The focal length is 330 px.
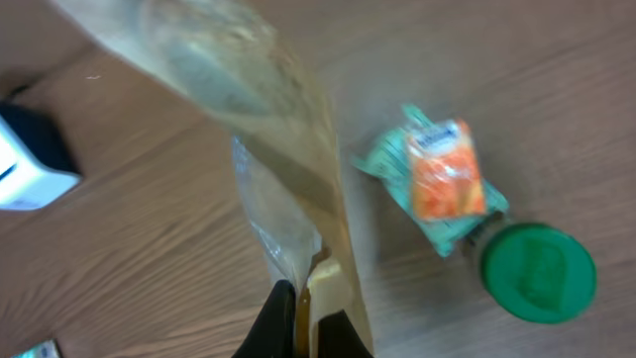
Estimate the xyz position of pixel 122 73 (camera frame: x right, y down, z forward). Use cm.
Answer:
(-24.1, -13.1, 39.8)

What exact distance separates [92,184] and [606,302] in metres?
0.558

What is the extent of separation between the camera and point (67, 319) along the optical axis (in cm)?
42.7

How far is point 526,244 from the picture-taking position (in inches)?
8.63

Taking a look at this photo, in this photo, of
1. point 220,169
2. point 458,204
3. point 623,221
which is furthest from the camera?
point 220,169

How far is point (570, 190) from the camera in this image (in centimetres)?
28.3

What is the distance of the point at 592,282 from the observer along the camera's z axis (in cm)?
21.0

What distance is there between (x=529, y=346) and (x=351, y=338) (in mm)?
318

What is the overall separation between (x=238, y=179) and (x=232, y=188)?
1.3cm

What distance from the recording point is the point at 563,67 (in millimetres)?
283

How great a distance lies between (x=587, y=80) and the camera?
0.279 meters

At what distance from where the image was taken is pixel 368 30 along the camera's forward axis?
32.4cm

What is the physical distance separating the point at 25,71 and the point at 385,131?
46.8cm

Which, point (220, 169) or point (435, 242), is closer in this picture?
point (435, 242)

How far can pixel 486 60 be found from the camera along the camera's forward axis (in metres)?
0.298

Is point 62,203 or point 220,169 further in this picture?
point 62,203

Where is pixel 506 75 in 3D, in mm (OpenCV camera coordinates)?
(169, -93, 294)

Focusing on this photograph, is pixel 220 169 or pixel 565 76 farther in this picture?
pixel 220 169

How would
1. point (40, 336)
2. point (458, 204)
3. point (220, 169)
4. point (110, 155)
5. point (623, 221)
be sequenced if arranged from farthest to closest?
1. point (40, 336)
2. point (110, 155)
3. point (220, 169)
4. point (623, 221)
5. point (458, 204)

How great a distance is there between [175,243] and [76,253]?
15.5 centimetres

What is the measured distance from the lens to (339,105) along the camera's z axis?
332 mm

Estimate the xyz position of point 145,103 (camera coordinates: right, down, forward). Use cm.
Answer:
(-20.8, -9.1, 39.0)

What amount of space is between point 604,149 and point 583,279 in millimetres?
132
